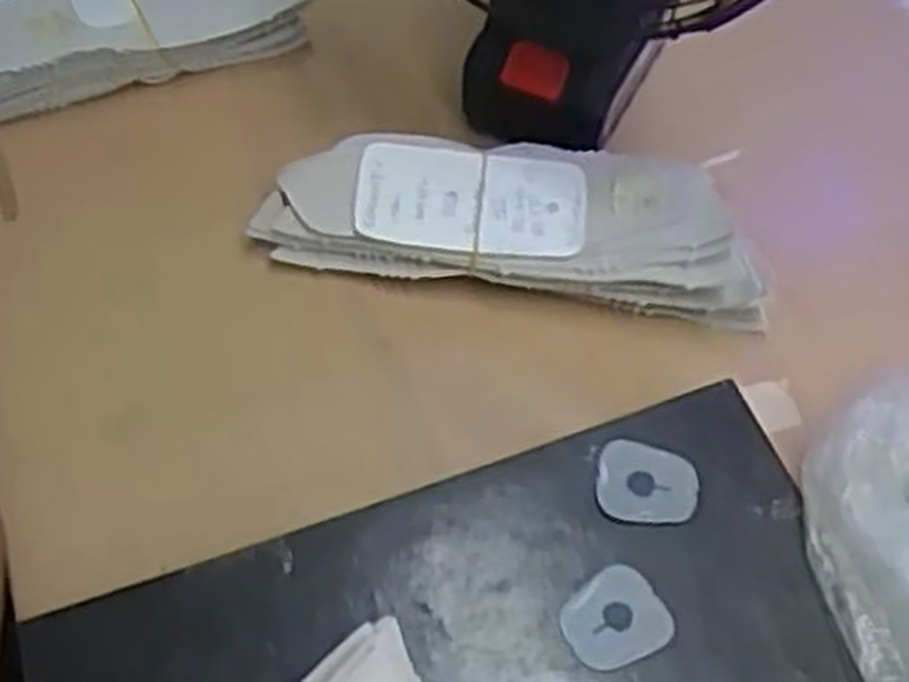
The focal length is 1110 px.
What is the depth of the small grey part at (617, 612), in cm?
41.7
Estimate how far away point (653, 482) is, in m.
0.443
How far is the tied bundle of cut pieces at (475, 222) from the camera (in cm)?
51.7
